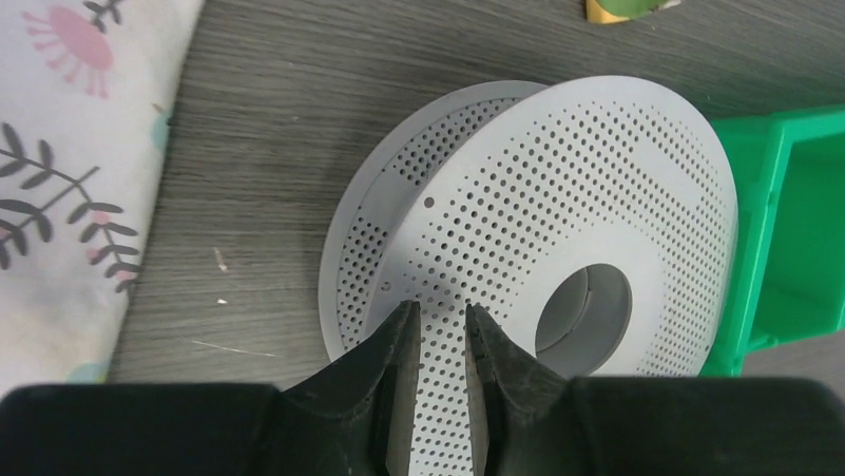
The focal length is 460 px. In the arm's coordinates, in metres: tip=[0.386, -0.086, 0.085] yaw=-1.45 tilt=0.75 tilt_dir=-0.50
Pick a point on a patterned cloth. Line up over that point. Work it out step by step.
Patterned cloth: pixel (91, 53)
Going straight down, the gripper lands at: (437, 308)
Offset right in the image ≈ -0.086 m
Offset up in the image ≈ 0.079 m
Image right, in the arm's axes = (cos(yaw), sin(yaw)) = (cos(-1.45), sin(-1.45)) = (0.121, -0.993)
Image up, in the arm's axes = (-sin(yaw), cos(yaw)) = (0.993, 0.121)
Move = offset right × image right + offset up × image up = -0.086 × (0.121, -0.993) + 0.079 × (0.993, 0.121) = (0.068, 0.095) m
Goal = tip + move = (0.386, -0.086) + (0.068, 0.095) = (0.454, 0.009) m
Length of the move = √(0.068² + 0.095²) = 0.117 m
Already lined up (within 0.02 m)? 0.117 ≥ 0.02, so no
